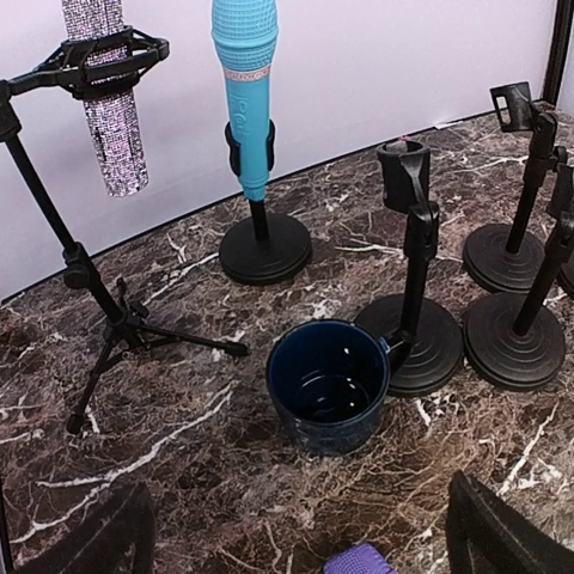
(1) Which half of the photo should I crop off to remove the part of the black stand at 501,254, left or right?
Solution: Right
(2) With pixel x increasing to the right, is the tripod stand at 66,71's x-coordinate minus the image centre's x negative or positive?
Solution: Negative
